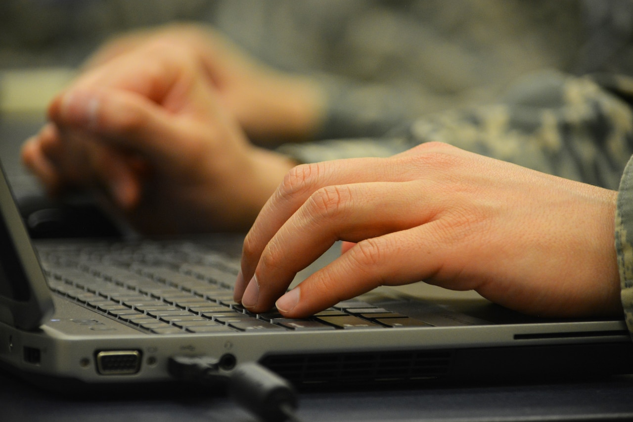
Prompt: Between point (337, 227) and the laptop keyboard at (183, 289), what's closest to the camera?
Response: point (337, 227)

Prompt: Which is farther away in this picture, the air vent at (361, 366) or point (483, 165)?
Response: point (483, 165)

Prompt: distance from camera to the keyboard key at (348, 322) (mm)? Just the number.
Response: 389

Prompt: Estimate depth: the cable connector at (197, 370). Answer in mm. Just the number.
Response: 349

